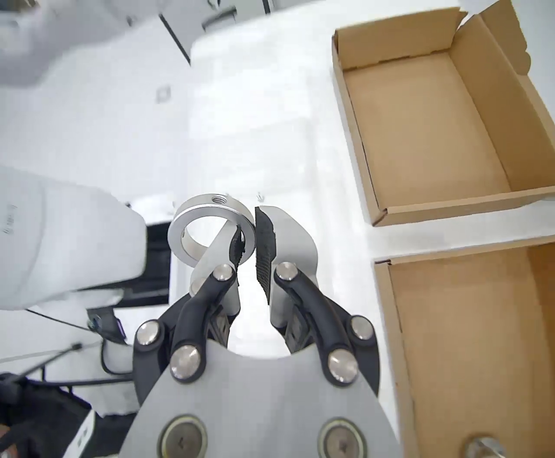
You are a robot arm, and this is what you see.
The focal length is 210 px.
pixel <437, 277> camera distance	26.2 centimetres
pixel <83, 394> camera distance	110.2 centimetres
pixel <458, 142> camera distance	29.6 centimetres
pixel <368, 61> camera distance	35.8 centimetres
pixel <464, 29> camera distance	29.5 centimetres
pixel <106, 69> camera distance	190.1 centimetres
